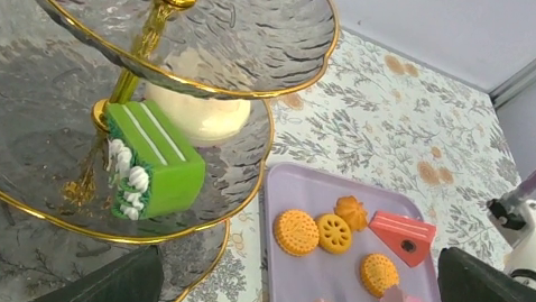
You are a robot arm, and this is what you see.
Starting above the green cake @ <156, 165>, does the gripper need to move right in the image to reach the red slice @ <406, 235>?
yes
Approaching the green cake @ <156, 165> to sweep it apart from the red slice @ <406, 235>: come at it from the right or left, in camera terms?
right
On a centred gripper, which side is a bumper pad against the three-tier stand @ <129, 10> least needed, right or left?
right
